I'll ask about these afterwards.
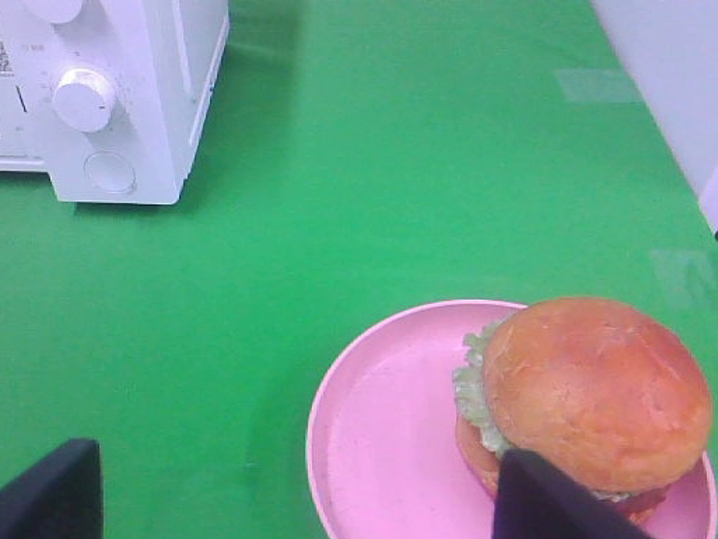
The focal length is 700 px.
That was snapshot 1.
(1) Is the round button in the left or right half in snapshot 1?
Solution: Left
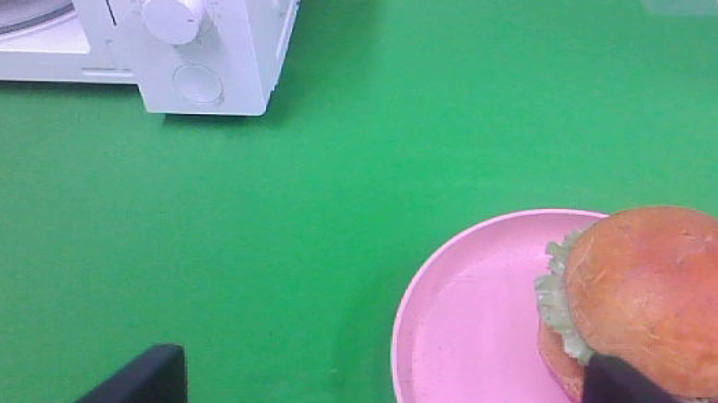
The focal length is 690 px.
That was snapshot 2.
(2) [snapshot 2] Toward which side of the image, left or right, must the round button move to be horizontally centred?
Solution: Right
